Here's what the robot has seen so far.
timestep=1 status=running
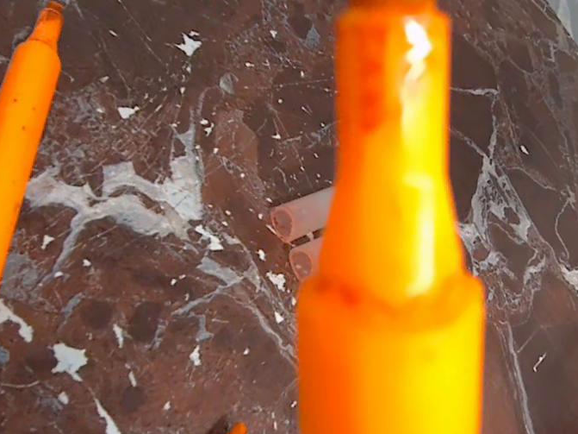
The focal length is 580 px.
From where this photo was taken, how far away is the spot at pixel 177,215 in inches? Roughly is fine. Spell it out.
Nine inches

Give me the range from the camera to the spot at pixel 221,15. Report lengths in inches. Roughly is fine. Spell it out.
Twelve inches

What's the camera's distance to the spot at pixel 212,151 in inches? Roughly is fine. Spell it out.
Ten inches

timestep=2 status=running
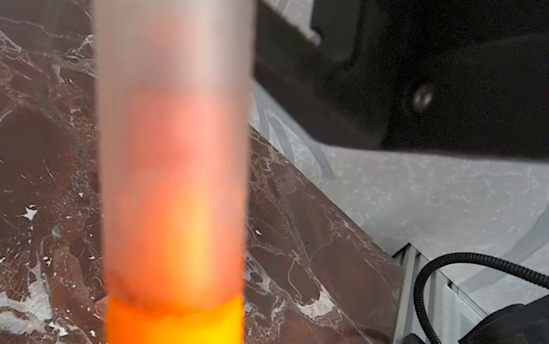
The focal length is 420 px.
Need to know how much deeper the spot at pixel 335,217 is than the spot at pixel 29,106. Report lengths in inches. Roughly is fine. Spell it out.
Ten inches

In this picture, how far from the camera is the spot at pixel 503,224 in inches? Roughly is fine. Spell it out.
Twenty-seven inches

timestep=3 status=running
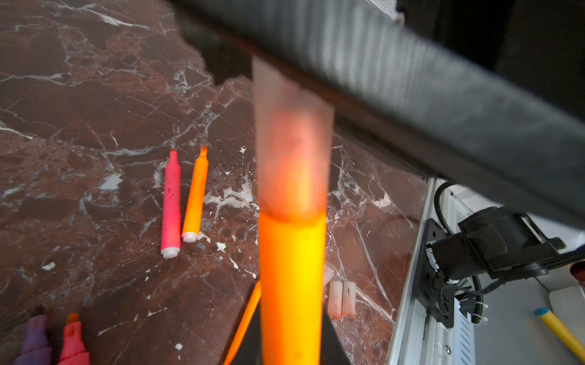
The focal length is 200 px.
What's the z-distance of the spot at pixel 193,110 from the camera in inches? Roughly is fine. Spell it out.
Twelve inches

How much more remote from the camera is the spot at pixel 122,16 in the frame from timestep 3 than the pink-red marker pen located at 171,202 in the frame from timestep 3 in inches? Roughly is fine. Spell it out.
Five inches

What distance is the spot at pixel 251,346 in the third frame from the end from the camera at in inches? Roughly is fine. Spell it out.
Nine inches

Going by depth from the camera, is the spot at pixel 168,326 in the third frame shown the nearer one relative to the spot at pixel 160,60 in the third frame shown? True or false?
True

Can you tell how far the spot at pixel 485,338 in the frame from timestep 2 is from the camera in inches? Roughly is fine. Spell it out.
Fourteen inches

